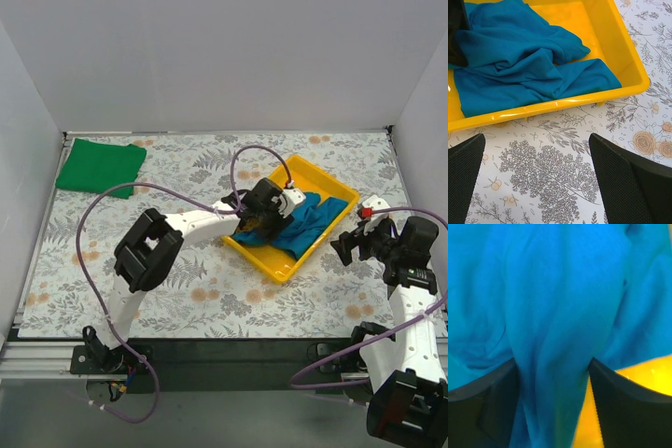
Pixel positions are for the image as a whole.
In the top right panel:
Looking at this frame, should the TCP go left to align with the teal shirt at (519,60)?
yes
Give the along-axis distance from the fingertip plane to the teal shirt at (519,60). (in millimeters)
134
